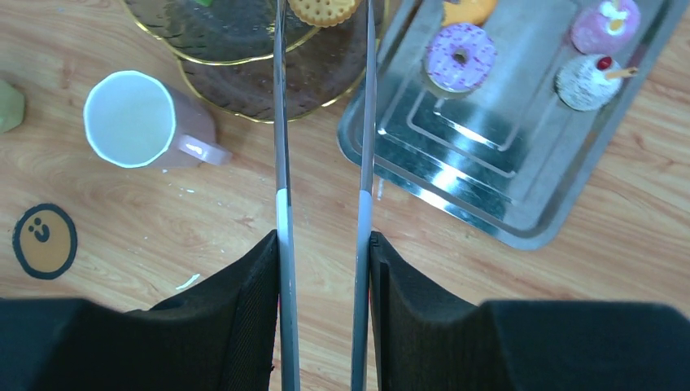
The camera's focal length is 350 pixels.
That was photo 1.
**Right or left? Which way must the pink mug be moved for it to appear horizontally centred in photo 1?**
Right.

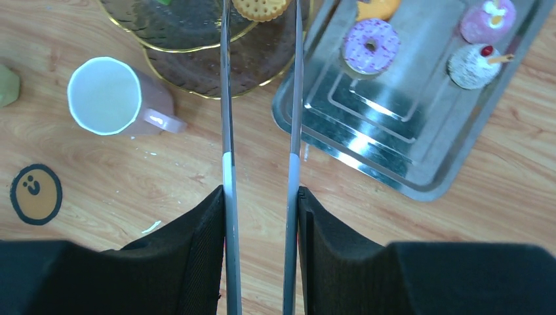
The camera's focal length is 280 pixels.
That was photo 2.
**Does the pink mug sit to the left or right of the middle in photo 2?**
Left.

